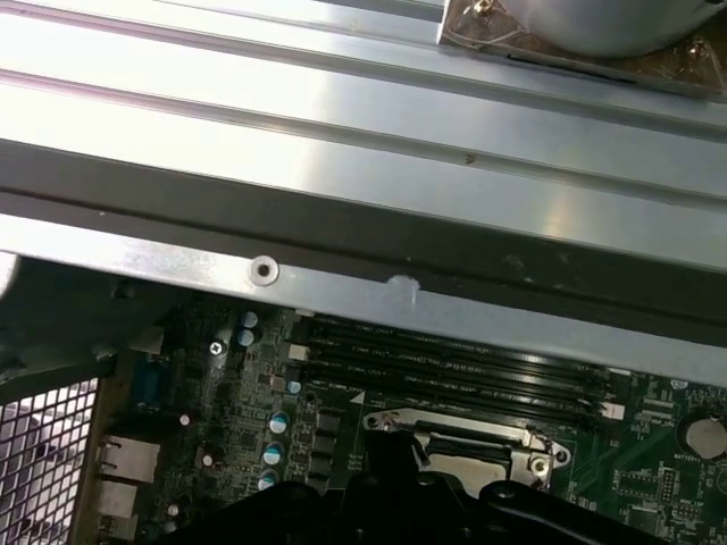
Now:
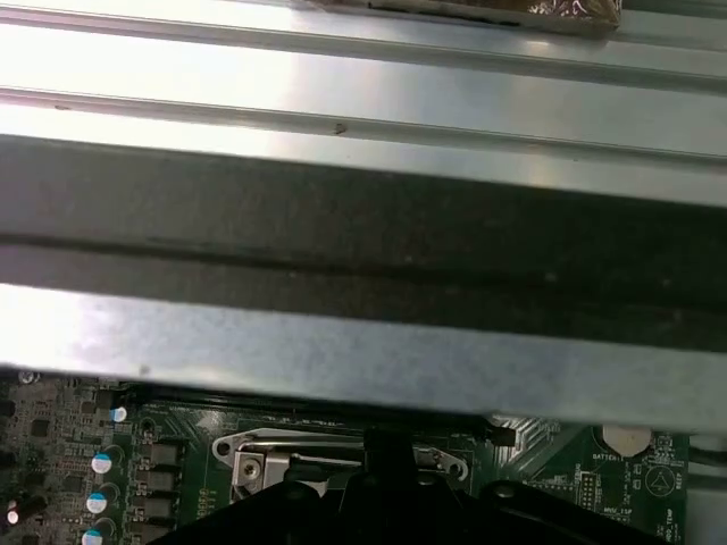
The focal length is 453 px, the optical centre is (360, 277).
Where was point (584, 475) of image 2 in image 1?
[666, 470]
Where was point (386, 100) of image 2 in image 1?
[513, 138]
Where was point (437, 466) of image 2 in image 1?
[548, 451]
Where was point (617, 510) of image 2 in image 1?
[691, 502]
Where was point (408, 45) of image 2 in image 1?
[536, 93]
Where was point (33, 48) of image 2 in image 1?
[219, 71]
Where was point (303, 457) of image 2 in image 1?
[440, 435]
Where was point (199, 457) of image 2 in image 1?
[351, 427]
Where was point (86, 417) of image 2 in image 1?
[261, 386]
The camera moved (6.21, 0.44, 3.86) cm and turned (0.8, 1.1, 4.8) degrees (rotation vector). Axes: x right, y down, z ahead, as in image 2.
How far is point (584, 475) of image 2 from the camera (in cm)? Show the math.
In image 1: (666, 470)
Lens distortion: small
With the camera's turn undone = (666, 470) rotated by (-0.8, -1.1, -4.8) degrees = (670, 449)
Parallax in x = 670 - 584 = 86 px
Pixels from centre = 670 - 360 = 310 px
Depth = (focal length * move right - pixels from centre * move ahead) / parallax = (453 * 6.21 - 310 * 3.86) / 86 = (2813.13 - 1196.6) / 86 = 1616.53 / 86 = 18.8 cm
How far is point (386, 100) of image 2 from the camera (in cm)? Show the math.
In image 1: (513, 138)
Lens distortion: small
With the camera's turn undone = (513, 138) rotated by (-0.8, -1.1, -4.8) degrees = (491, 134)
Parallax in x = 491 - 386 = 105 px
Pixels from centre = 491 - 360 = 131 px
Depth = (focal length * move right - pixels from centre * move ahead) / parallax = (453 * 6.21 - 131 * 3.86) / 105 = (2813.13 - 505.66) / 105 = 2307.47 / 105 = 22.0 cm
